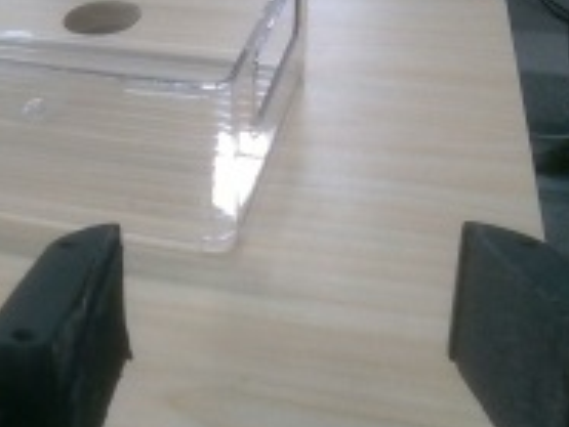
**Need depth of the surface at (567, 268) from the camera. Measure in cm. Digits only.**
8.5

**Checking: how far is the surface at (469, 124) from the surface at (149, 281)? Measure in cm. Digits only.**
17.6

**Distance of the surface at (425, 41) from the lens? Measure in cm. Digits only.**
39.7

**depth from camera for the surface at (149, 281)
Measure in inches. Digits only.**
10.1

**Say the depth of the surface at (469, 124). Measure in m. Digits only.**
0.335

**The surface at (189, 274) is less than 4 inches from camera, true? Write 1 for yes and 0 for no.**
0

